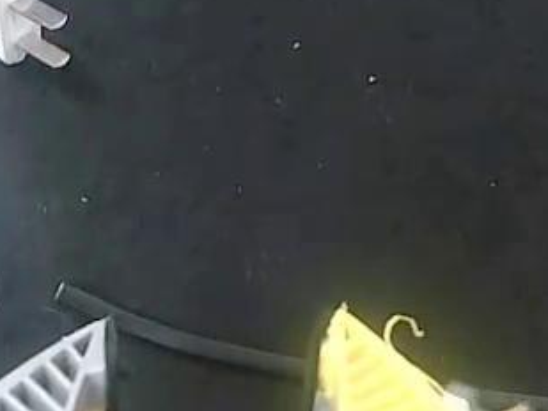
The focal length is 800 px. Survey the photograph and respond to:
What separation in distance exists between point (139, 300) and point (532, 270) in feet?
0.347

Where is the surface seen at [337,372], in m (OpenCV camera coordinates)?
(0.008, 0.022, 0.106)

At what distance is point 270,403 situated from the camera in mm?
195

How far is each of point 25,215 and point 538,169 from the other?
0.143 meters

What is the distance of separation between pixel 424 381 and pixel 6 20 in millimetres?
155

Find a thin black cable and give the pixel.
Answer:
(183, 337)

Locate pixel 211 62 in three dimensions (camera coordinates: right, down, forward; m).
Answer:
(-0.018, -0.041, 0.233)

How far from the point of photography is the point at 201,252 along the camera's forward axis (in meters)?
0.207

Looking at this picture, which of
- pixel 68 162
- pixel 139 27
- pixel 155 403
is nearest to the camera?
pixel 155 403

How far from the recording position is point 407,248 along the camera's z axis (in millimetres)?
219

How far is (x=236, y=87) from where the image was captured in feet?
0.757

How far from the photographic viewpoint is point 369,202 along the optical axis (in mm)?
223

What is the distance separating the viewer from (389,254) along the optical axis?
0.218 meters

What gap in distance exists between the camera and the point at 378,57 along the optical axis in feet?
0.803

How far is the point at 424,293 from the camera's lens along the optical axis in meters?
0.215

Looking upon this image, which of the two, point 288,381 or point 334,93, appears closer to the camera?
point 288,381

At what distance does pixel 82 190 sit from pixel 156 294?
0.034 metres

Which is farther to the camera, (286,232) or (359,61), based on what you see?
(359,61)
